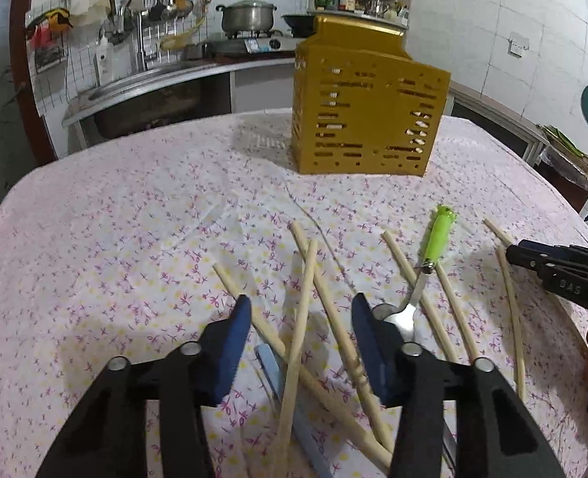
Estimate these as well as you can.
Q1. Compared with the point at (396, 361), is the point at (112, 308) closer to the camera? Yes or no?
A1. no

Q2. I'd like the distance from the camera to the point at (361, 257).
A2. 182 mm

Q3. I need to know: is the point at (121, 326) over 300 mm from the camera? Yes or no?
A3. no

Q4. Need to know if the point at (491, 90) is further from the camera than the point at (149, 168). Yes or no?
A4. yes

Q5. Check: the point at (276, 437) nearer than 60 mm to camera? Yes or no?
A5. no

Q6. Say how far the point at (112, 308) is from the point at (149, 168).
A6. 177 mm

